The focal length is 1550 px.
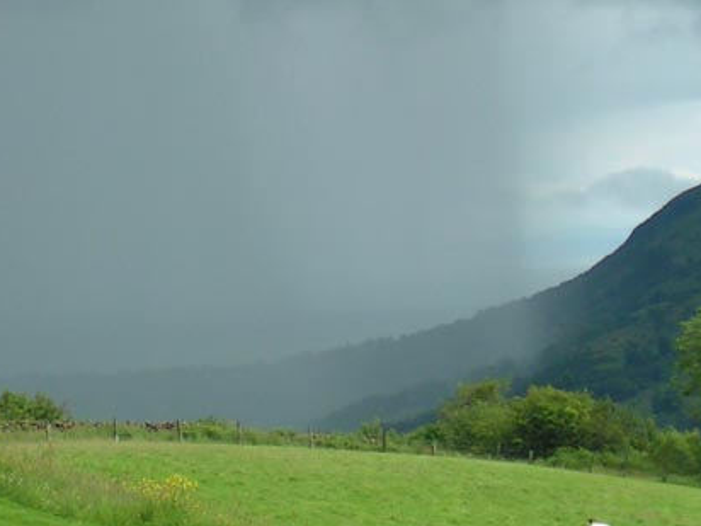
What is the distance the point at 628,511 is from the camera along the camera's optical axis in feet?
214

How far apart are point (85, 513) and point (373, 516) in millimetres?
28241

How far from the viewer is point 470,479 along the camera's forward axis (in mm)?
68133

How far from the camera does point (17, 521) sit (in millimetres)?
28130

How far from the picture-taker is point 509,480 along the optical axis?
68.9 m

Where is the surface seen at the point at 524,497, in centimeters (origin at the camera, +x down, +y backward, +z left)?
(964, -6537, -718)

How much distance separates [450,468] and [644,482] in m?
10.0

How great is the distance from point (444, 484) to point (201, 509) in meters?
36.3

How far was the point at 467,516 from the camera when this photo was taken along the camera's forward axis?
60.2m

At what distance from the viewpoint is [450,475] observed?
68350 mm

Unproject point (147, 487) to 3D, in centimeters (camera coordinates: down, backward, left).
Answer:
(464, -3259, 423)

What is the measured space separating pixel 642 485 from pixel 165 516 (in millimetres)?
45547

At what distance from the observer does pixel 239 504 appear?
5560 centimetres

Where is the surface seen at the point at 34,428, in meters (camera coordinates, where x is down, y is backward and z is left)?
(7.59, -72.14, 14.60)

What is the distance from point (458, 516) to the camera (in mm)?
59967

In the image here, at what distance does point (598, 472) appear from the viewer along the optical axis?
80901mm
